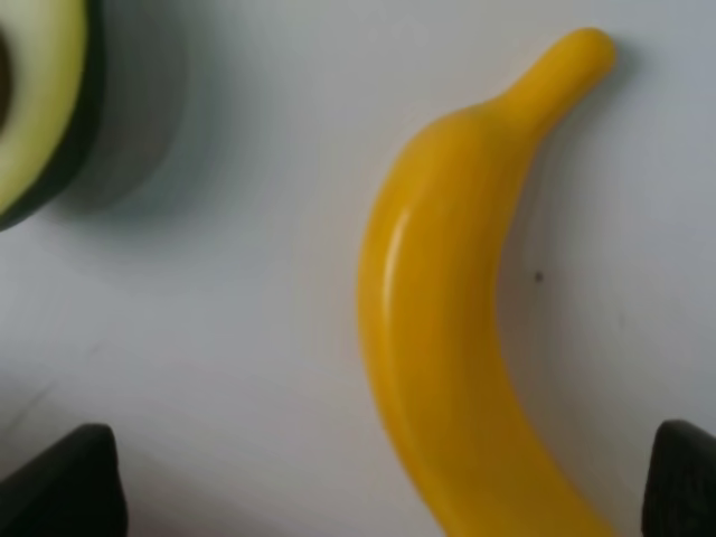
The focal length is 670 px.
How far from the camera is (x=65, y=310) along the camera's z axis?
0.21 meters

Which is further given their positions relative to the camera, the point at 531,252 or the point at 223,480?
the point at 223,480

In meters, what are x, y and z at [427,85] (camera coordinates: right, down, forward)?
(0.020, -0.052, 0.187)

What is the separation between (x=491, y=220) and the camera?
164 millimetres

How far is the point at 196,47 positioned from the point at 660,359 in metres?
0.16

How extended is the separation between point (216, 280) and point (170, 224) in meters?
0.02

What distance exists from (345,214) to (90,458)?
0.11 metres

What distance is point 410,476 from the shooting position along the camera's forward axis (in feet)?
0.57

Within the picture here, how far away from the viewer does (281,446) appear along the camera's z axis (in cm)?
21.1

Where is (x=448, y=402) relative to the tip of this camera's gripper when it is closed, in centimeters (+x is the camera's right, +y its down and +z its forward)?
(1.8, 0.1, 4.5)

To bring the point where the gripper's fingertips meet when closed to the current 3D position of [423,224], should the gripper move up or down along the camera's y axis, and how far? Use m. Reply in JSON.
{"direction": "up", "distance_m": 0.042}

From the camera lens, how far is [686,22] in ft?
0.58

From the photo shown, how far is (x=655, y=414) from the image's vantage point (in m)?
0.20

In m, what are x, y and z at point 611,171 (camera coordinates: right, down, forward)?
(0.070, -0.028, 0.186)

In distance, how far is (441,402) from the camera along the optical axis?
164 mm

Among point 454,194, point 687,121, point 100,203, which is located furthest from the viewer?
point 100,203

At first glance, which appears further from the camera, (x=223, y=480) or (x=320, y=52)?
(x=223, y=480)

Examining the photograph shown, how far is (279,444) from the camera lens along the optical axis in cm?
21.1

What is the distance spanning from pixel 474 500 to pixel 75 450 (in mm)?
102

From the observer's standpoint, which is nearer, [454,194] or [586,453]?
[454,194]

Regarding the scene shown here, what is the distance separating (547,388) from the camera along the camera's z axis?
0.20m

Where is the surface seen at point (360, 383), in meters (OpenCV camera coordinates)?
(0.002, 0.033, 0.205)

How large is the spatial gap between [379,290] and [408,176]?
2.8 cm

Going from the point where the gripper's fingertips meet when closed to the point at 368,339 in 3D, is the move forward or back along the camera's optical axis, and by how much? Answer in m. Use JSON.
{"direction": "forward", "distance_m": 0.046}

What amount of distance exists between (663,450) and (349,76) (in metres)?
0.12

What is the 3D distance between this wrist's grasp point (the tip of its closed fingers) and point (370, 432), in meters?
0.09

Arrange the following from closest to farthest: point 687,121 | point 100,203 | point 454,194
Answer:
1. point 454,194
2. point 687,121
3. point 100,203
